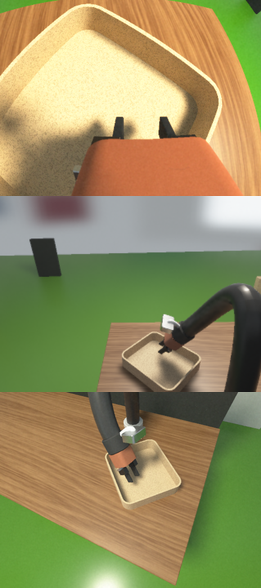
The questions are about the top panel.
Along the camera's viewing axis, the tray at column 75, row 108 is 168 mm out.
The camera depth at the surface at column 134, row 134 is 172 mm.
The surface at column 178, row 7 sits 261 mm from the camera.
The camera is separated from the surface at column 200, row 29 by 254 mm.
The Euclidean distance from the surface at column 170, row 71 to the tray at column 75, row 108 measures 120 mm.
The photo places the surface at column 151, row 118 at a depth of 181 mm.
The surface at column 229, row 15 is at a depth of 1648 mm.
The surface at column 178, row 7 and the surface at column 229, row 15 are 2107 mm apart.
